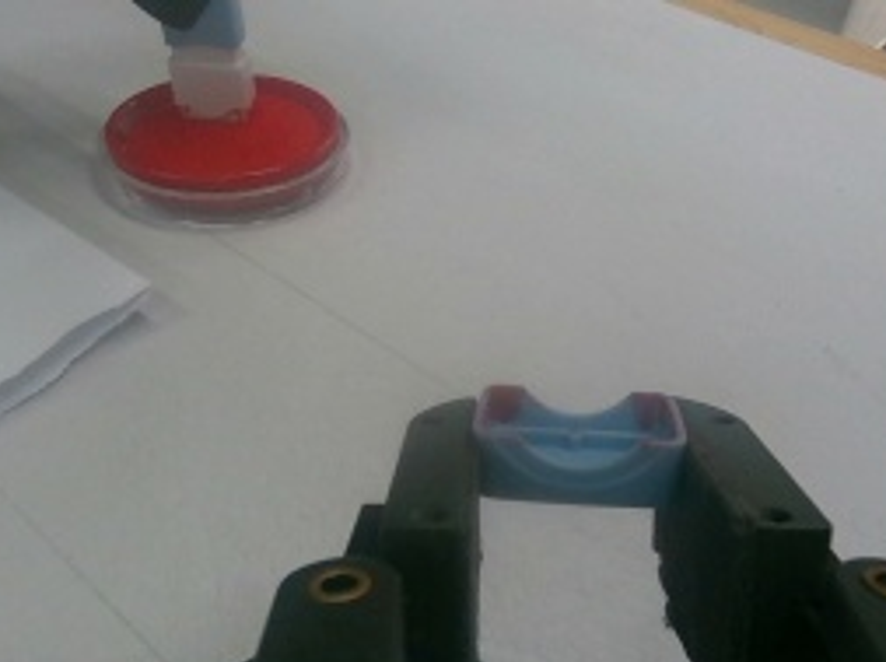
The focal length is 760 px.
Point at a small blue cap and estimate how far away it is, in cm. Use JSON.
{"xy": [576, 450], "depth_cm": 8.5}
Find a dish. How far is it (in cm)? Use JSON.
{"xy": [225, 141], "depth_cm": 24.7}
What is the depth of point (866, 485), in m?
0.188
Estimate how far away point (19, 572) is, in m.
0.154
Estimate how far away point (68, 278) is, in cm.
20.2
